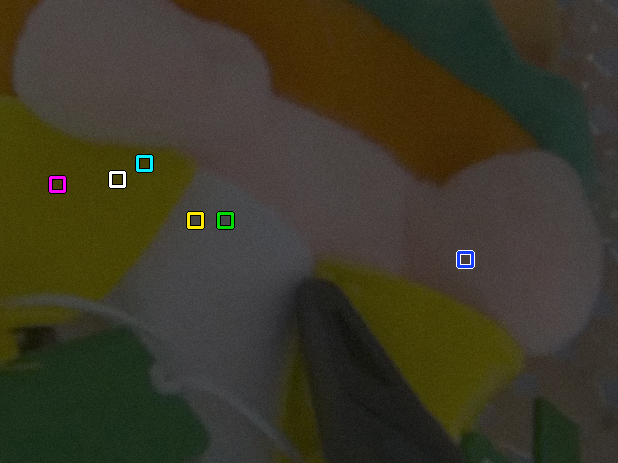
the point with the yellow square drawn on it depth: 10.2 centimetres
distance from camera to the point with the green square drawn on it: 10.3 centimetres
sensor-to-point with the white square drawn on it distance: 9.8 centimetres
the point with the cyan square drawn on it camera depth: 9.9 centimetres
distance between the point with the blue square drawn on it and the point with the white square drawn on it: 5.8 centimetres
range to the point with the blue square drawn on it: 11.2 centimetres
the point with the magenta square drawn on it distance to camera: 9.4 centimetres
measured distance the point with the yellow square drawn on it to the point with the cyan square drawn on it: 1.2 centimetres
